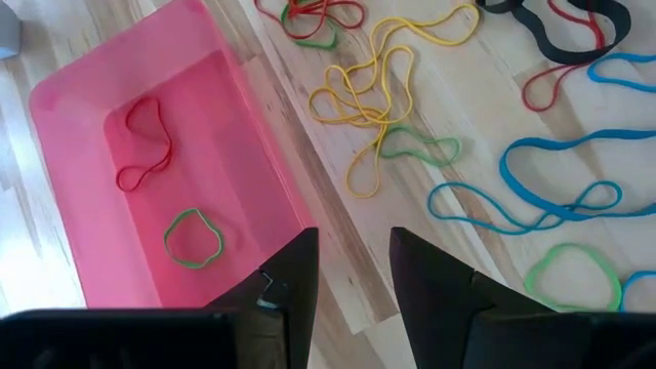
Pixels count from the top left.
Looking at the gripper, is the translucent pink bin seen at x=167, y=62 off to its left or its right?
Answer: left
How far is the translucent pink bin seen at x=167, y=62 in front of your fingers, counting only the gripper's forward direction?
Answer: 26.6 centimeters
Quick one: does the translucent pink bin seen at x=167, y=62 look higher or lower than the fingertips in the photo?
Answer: higher
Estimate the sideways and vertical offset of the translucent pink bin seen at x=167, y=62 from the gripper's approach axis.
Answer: left by 17.9 centimeters and up by 6.1 centimeters
